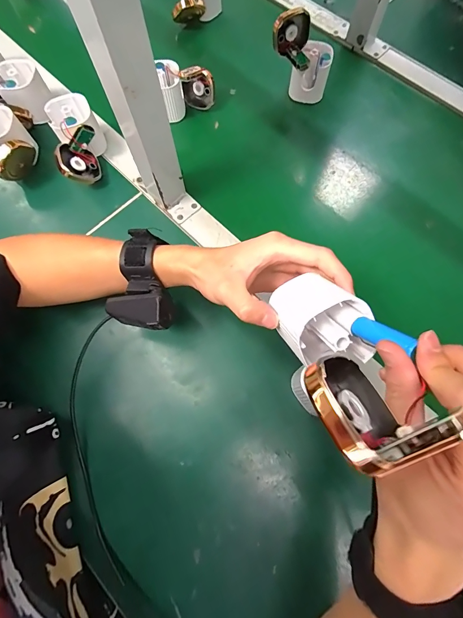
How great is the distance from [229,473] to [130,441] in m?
0.11

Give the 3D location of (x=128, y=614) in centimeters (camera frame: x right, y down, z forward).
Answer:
(-9.2, 27.0, 34.0)

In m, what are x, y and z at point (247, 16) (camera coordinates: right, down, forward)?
(0.030, -0.556, 0.569)

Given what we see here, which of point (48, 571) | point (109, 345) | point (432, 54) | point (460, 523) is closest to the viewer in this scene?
point (460, 523)

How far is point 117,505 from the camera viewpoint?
1.165ft

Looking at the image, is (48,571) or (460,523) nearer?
(460,523)

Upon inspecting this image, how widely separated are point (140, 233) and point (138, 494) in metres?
0.26

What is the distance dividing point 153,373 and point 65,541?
15.8cm

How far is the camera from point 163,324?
312 millimetres

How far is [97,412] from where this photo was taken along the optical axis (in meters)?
0.38

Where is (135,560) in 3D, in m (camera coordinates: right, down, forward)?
(-0.088, 0.228, 0.343)

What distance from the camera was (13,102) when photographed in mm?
445

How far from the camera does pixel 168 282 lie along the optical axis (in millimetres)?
321

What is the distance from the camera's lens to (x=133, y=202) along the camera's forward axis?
1.469 feet

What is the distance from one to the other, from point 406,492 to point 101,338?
33.6cm

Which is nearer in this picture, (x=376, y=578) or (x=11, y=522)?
(x=376, y=578)

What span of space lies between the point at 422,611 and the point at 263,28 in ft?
2.64

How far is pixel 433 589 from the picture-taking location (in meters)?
0.20

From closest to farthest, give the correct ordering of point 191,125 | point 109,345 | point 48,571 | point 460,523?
point 460,523
point 48,571
point 109,345
point 191,125

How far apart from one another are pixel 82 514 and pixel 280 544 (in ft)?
0.63

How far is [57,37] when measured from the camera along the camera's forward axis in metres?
0.63

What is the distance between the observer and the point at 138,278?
1.060ft

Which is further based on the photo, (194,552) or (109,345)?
(109,345)
